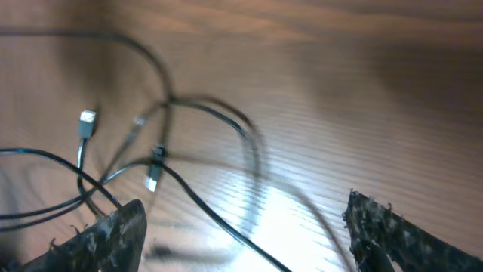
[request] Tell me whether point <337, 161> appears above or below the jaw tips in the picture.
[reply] Above
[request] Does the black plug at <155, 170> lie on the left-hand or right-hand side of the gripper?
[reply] Left
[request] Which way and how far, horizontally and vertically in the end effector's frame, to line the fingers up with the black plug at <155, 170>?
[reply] Left by 0.084 metres; down by 0.062 metres
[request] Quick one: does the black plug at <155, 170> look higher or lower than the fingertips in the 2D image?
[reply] Higher
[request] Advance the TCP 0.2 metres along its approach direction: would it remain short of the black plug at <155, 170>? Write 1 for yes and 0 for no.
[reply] 0
